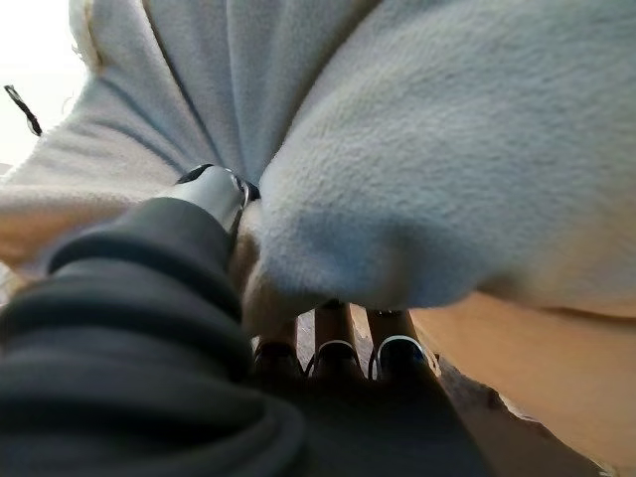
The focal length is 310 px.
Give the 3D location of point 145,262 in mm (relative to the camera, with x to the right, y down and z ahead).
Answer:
(-22, 7, 47)

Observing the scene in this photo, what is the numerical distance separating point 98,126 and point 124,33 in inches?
1.14

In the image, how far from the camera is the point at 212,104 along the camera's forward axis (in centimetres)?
9.2

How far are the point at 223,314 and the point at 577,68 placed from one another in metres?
0.069

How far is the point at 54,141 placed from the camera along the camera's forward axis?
9.9 centimetres

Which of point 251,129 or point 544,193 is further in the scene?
point 251,129

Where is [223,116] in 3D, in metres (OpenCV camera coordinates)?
(-0.021, -0.030, 0.093)

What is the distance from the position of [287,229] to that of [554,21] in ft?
0.183

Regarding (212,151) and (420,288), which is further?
(212,151)

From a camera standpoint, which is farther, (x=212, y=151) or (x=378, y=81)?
(x=212, y=151)

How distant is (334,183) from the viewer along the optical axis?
0.198ft

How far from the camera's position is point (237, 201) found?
3.11 inches

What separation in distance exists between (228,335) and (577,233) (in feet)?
0.207

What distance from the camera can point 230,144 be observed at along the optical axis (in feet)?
0.314

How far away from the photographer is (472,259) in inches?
2.33

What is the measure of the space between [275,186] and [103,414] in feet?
0.167

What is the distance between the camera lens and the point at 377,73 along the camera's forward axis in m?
0.061

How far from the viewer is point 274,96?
8.2cm

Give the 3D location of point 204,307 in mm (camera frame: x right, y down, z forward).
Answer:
(-14, 14, 49)

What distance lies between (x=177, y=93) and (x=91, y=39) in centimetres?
3.1

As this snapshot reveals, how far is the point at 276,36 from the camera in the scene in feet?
0.244
